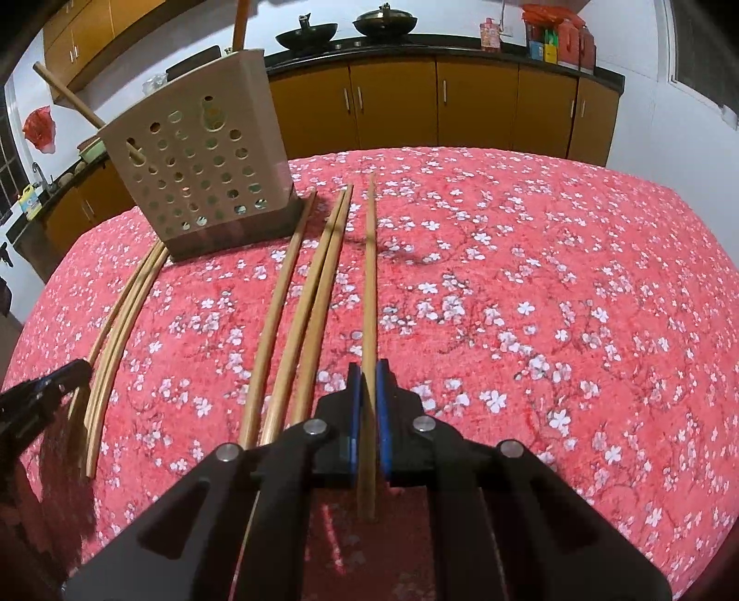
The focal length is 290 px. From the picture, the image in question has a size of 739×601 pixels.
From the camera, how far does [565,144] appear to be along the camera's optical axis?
1.112m

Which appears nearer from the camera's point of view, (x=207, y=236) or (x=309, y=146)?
(x=207, y=236)

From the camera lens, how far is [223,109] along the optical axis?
0.415 feet

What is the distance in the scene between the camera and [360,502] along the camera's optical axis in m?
0.092

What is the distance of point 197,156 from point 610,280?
29.9 centimetres

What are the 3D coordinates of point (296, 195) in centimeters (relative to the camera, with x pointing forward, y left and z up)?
(22.8, 6.2, 9.1)

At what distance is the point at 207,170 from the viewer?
6.20 inches

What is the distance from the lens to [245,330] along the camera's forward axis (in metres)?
0.154

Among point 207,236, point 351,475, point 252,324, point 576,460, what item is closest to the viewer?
point 351,475

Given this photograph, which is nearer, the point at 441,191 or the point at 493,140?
the point at 441,191

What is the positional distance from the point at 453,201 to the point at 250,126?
0.541ft

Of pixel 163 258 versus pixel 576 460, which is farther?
pixel 163 258

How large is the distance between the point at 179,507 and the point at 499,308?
163mm

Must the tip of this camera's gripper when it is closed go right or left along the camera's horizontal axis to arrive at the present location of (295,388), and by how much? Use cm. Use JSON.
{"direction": "left", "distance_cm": 3.6}

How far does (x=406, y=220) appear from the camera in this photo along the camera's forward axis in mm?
206

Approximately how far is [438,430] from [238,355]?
0.115 meters

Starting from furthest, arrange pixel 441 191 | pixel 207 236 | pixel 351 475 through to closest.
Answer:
pixel 441 191, pixel 207 236, pixel 351 475

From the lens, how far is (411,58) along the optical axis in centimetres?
86.2

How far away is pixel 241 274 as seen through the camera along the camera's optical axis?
187mm

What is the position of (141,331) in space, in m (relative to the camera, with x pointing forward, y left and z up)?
(0.164, 0.172, -0.023)

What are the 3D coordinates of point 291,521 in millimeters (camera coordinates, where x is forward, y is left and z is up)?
(45, 16, -47)

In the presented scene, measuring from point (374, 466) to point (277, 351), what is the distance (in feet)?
0.256

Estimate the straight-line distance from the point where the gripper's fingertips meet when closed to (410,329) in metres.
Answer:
0.033

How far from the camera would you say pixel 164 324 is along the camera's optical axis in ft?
0.539

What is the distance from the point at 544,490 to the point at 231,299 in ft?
0.618

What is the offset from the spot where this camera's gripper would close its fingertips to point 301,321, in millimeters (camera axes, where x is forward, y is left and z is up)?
(22, 38, 26)

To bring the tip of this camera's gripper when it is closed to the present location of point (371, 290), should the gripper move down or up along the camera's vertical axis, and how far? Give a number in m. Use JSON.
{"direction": "up", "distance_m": 0.043}
